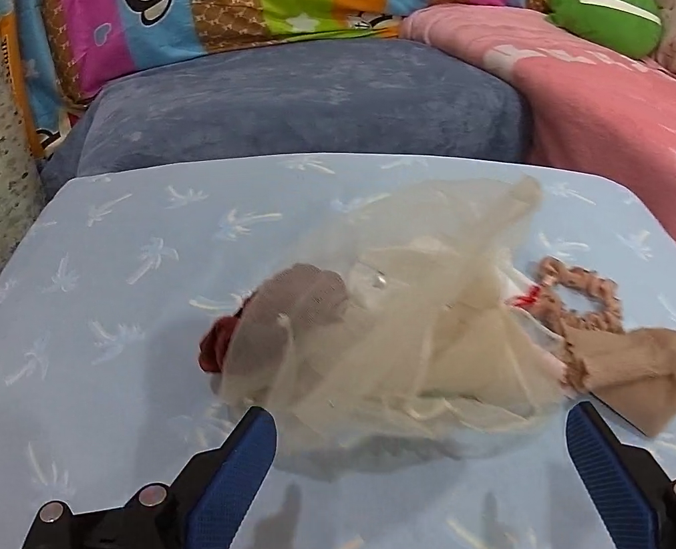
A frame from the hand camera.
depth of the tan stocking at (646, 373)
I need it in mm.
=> 169 mm.
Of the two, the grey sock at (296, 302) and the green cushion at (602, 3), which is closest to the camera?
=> The grey sock, it seems.
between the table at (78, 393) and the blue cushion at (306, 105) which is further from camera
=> That's the blue cushion.
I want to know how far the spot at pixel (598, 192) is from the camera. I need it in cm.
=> 35.7 cm or so.
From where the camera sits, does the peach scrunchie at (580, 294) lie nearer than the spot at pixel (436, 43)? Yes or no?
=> yes
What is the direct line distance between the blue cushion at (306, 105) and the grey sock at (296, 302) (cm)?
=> My estimate is 42.5 cm.
